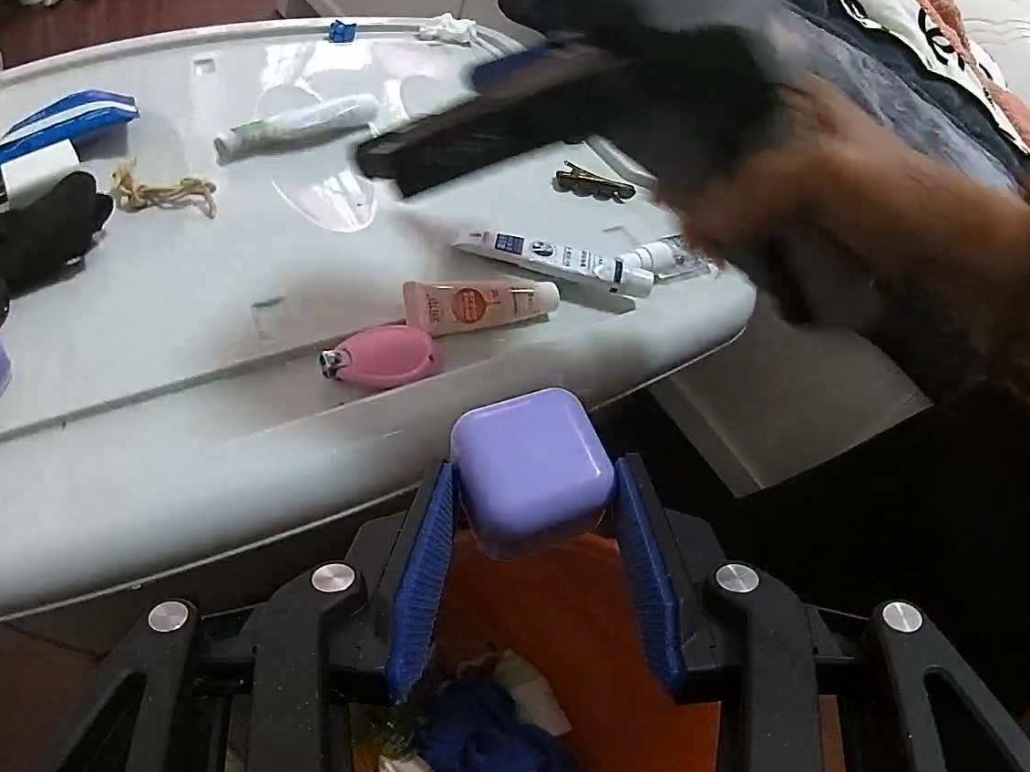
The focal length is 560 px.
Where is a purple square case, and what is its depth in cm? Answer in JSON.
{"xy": [532, 473], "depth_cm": 11.2}
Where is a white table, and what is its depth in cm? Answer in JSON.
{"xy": [189, 386], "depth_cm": 20.4}
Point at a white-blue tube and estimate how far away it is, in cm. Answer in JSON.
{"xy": [549, 259], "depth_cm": 30.6}
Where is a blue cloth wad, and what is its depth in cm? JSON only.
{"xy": [499, 756], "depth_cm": 31.3}
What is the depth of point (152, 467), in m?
0.175
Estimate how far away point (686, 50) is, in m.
0.130
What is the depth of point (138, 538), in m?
0.155
